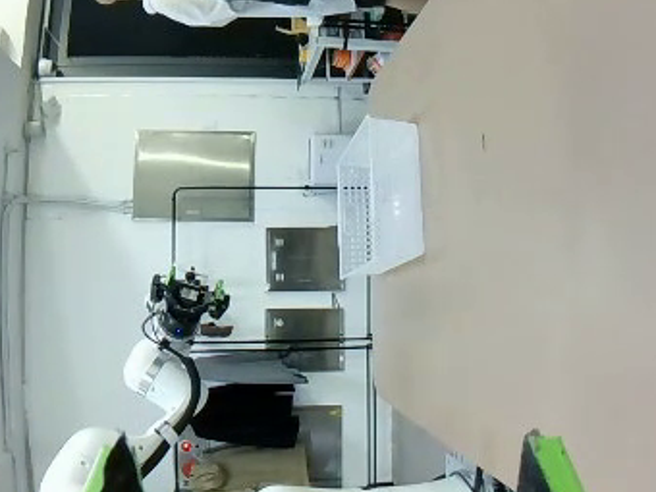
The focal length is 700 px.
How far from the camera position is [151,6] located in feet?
7.731

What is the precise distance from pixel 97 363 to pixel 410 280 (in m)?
3.417

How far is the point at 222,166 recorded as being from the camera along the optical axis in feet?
13.755

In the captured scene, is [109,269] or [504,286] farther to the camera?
[109,269]

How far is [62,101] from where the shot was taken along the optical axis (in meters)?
4.042

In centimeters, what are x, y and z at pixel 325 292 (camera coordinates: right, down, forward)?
(-1.8, 28.0, 422.6)

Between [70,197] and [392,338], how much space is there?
3376mm

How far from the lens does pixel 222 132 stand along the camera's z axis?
4204 millimetres

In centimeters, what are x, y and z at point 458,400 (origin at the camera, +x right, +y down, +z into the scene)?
(15.4, 18.3, 80.7)

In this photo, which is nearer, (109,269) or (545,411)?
(545,411)

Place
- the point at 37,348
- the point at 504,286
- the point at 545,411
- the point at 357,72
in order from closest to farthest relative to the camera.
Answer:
the point at 545,411
the point at 504,286
the point at 357,72
the point at 37,348

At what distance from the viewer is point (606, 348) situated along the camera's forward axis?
481mm

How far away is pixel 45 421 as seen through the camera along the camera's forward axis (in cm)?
395.3

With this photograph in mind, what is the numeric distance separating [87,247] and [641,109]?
13.013 feet

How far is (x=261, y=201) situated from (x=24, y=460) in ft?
7.076

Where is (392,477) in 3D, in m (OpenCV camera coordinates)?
(0.413, 1.479, 4.298)

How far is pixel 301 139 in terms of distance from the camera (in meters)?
4.280

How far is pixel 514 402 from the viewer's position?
648 millimetres

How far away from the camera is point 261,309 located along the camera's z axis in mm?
4183

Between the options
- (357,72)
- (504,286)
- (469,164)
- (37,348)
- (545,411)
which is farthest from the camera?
(37,348)

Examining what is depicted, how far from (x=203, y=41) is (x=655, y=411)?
4.064 m

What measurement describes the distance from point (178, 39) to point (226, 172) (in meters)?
0.878
